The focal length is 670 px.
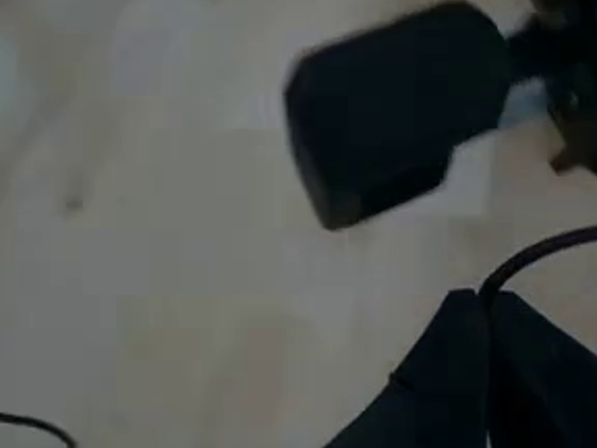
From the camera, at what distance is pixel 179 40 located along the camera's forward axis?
1.219 ft

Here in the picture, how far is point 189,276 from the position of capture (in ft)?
0.922

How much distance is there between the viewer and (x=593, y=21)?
0.132 meters

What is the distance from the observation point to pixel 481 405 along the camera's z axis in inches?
2.61

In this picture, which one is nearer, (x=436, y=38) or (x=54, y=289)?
(x=436, y=38)

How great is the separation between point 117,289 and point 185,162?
0.066 metres

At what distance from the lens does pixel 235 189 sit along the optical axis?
30.3 cm

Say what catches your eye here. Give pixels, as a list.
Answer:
- thin wire [535, 252]

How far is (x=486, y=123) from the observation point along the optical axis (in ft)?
0.379

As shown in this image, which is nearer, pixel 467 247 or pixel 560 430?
pixel 560 430

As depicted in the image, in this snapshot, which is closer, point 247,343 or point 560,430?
point 560,430

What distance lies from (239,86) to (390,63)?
23.0 centimetres

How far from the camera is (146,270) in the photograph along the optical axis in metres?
0.287

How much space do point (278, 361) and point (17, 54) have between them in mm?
244

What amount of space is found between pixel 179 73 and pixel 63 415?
0.176 m

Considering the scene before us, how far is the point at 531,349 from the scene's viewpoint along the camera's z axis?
7.9cm

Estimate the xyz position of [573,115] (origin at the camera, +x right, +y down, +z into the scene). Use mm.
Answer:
(62, -25, 145)

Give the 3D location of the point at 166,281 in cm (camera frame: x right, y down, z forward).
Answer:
(-5.1, 2.2, 28.2)
